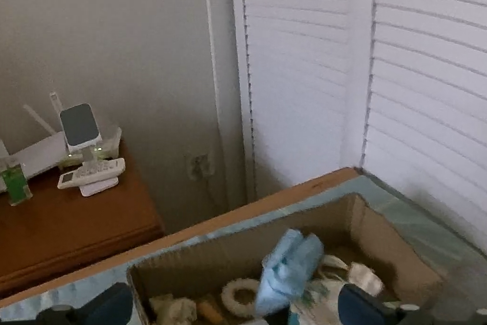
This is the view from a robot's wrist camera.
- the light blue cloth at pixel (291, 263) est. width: 38 mm.
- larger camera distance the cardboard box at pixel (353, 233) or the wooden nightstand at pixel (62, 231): The wooden nightstand.
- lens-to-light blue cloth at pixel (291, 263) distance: 283 mm.
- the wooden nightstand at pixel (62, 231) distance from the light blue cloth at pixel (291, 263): 408 mm.
